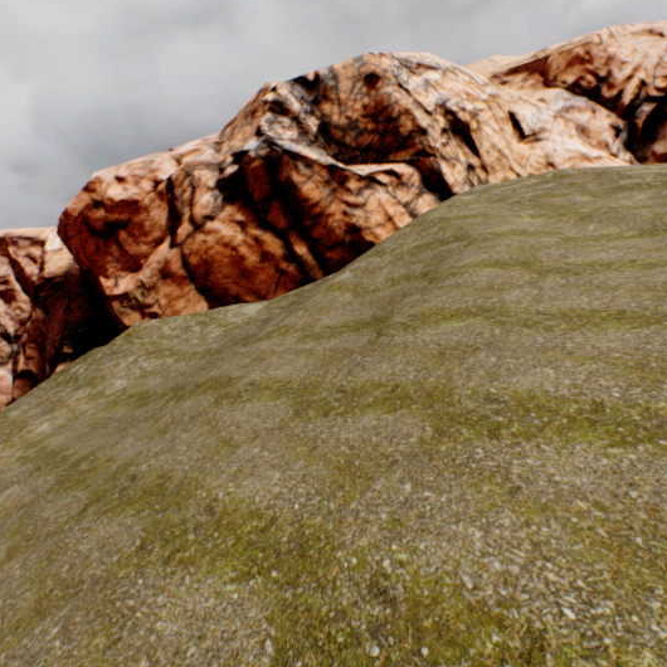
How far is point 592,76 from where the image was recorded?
110ft

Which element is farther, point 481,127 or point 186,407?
point 481,127

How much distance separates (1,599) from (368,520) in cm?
567

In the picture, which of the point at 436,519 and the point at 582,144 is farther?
the point at 582,144

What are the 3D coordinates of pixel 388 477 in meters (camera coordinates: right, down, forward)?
(0.67, 1.73, 5.03)

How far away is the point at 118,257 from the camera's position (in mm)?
26875

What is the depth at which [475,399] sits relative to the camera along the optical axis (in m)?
5.95

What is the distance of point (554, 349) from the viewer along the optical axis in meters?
6.51

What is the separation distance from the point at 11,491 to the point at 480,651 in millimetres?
12878

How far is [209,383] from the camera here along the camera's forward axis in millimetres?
11551

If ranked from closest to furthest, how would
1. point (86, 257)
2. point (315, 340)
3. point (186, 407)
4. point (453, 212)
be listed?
point (186, 407)
point (315, 340)
point (453, 212)
point (86, 257)

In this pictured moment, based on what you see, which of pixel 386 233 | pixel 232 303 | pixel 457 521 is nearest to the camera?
pixel 457 521

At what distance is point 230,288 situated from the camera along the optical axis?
23946 millimetres

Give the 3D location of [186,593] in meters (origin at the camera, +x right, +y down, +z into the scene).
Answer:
(-1.55, 2.72, 4.49)

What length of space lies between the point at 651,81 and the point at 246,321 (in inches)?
1592

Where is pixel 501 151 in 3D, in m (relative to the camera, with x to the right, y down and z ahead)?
(11.63, -12.66, 26.89)

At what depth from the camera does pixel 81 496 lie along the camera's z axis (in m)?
8.41

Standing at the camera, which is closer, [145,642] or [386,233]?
[145,642]

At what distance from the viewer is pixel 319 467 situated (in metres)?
5.76

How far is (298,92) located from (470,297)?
22180 mm

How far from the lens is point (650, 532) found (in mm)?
3405

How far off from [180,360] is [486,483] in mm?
16422

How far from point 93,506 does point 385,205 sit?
1962 centimetres
